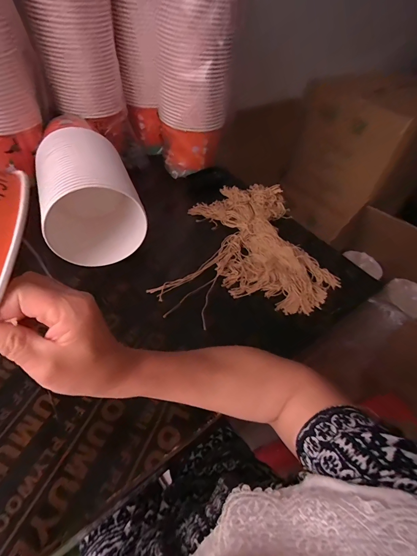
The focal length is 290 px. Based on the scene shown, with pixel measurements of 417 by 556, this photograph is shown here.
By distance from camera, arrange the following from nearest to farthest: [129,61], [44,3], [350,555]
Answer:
[350,555] < [44,3] < [129,61]

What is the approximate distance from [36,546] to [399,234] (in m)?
1.201

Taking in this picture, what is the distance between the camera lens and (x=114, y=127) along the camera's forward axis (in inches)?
28.29

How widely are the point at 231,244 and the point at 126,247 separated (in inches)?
8.25

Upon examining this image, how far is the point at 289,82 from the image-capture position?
1313 mm

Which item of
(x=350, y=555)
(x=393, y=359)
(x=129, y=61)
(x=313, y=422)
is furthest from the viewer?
(x=393, y=359)

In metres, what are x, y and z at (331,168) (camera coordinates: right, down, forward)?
(0.526, -0.469, 1.220)

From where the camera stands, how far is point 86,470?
1.092 feet

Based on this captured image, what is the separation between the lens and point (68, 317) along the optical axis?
20.6cm

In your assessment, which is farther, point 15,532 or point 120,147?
point 120,147

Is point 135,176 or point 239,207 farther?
point 135,176

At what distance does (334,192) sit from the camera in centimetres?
129.2

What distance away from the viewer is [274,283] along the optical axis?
533 mm

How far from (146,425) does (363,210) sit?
1.040 metres

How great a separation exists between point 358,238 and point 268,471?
3.362 feet

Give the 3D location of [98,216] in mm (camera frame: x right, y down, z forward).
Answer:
(-221, -124, 575)

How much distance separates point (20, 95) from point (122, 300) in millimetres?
449

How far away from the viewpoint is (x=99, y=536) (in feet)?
1.483

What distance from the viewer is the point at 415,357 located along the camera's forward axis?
728 mm

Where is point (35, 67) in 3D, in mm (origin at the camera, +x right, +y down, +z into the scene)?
(-340, -414, 561)

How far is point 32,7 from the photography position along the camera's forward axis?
52.3 centimetres

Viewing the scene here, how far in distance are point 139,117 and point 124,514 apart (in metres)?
0.884

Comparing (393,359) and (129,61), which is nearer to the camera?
(129,61)
